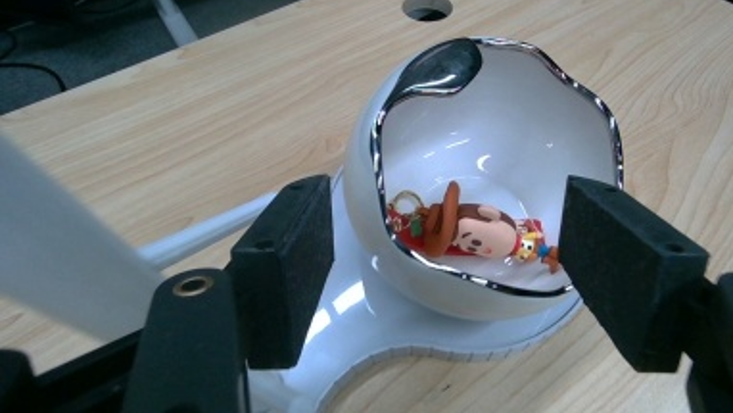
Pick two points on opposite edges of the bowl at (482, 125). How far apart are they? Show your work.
True size ≈ 13.6 cm
Opposite edges: (423, 305), (535, 48)
Size in the image = √((535 − 423)² + (305 − 48)²) = 280 px
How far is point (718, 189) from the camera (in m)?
0.283
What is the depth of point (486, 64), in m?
0.214
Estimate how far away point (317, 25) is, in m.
0.383
